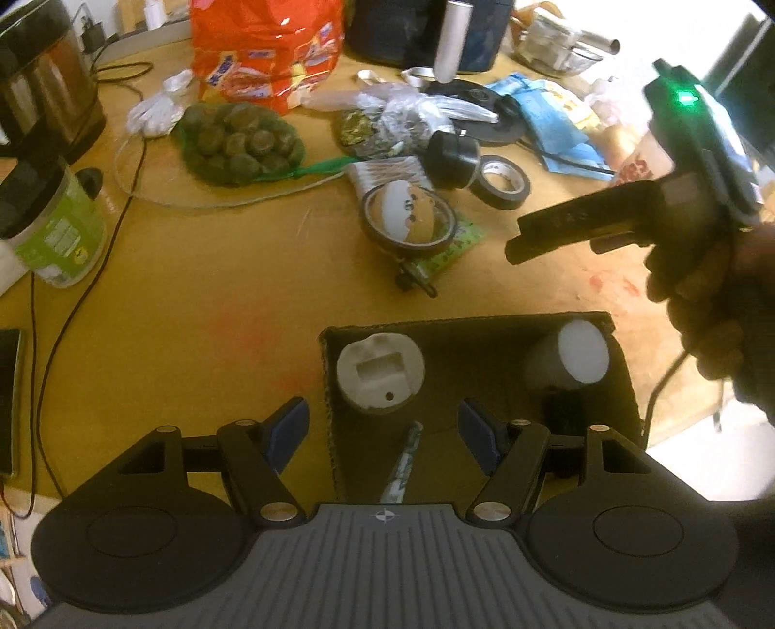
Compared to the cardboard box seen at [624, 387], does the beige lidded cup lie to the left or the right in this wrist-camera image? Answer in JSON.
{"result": "left"}

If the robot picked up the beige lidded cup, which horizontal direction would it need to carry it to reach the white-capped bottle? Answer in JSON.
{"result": "right"}

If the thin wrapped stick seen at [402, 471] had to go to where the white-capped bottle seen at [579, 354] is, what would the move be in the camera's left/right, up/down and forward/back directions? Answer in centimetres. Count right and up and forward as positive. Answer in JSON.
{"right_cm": 13.5, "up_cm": 6.9, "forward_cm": 3.1}

